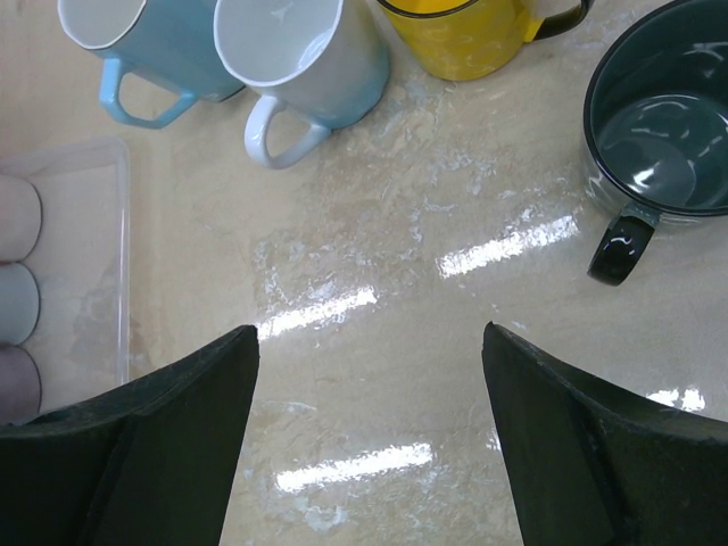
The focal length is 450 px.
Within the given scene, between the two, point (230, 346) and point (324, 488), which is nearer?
point (230, 346)

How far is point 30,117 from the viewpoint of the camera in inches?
18.33

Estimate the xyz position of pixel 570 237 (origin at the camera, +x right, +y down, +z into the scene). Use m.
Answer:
(0.120, -0.026, 0.272)

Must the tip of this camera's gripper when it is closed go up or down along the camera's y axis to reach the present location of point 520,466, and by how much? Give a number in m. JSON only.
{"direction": "down", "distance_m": 0.028}

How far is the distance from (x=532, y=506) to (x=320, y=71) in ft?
0.77

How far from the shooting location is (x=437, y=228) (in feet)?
0.99

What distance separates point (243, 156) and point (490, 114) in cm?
19.5

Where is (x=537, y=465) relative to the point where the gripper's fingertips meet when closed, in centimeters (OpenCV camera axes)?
(3.8, 2.3, -5.1)

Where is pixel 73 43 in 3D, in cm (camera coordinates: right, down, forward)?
(-30.2, -23.8, 44.5)

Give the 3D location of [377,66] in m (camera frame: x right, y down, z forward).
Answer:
(0.003, -0.139, 0.290)

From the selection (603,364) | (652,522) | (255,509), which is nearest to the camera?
(652,522)

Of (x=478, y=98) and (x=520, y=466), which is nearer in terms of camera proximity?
(x=520, y=466)

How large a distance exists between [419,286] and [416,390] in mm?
71

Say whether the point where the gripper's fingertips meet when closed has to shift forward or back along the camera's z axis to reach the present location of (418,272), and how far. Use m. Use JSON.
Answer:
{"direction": "forward", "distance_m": 0.157}

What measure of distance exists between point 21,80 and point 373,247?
450 mm

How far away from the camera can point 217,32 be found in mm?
264

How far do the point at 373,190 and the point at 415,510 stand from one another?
0.22 meters

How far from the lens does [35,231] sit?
1.459 ft

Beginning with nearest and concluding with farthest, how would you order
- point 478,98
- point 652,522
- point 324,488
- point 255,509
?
point 652,522, point 478,98, point 324,488, point 255,509

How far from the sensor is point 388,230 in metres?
0.32

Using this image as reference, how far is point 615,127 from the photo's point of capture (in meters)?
0.26

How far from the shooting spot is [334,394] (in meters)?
0.33

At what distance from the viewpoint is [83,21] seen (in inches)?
11.23

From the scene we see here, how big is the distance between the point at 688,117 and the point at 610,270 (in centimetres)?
12.0

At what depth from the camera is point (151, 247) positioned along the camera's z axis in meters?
0.40

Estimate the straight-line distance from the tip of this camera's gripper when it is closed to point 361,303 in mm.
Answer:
171
